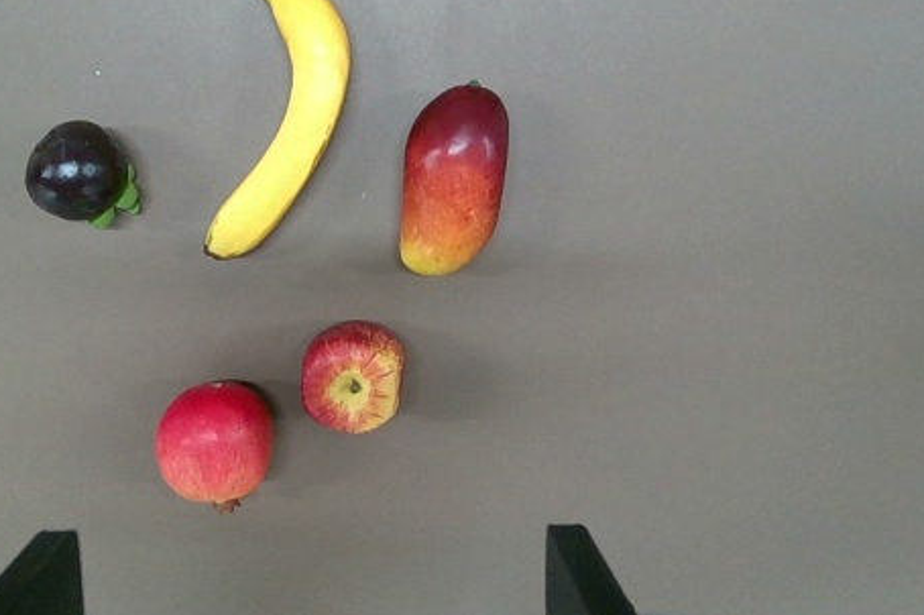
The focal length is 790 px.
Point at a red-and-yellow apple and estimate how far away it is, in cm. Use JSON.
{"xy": [351, 381], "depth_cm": 49.5}
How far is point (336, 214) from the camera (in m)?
0.532
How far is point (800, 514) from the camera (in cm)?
57.0
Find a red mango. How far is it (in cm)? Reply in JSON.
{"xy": [454, 157], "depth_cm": 46.5}
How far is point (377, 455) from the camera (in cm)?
56.6
